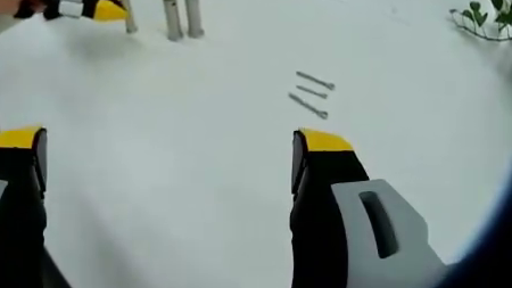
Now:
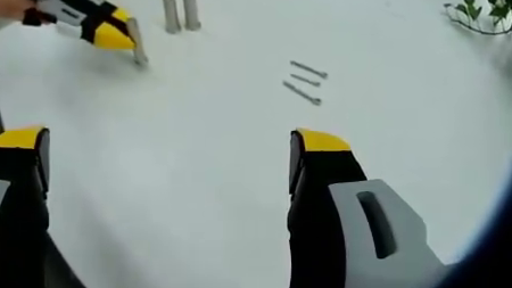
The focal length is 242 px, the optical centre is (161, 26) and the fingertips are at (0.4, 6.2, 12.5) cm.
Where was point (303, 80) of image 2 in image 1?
[310, 92]
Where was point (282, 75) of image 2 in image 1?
[288, 87]
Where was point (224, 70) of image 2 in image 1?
[228, 79]
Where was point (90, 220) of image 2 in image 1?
[88, 219]
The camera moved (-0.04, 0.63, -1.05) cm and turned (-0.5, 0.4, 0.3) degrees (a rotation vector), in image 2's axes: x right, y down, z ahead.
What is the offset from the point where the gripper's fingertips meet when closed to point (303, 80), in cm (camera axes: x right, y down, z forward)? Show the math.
In image 1: (310, 92)
Lens distortion: too large to triangulate
Estimated depth ~ 24.1 cm
Right of the camera ~ 16.5 cm
Down from the camera ~ 6.3 cm
From the fingertips = (right, down, depth) - fingertips = (16.5, 6.3, 24.1) - (0.4, 6.2, 12.5) = (16.1, 0.1, 11.6) cm
Would the fingertips close on that exact spot? no
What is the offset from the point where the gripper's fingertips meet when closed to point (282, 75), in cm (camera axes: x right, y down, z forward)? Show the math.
In image 1: (288, 87)
Lens distortion: too large to triangulate
Estimated depth ~ 25.6 cm
Right of the camera ~ 14.3 cm
Down from the camera ~ 5.8 cm
From the fingertips = (right, down, depth) - fingertips = (14.3, 5.8, 25.6) - (0.4, 6.2, 12.5) = (13.9, -0.4, 13.1) cm
Would the fingertips close on that exact spot? no
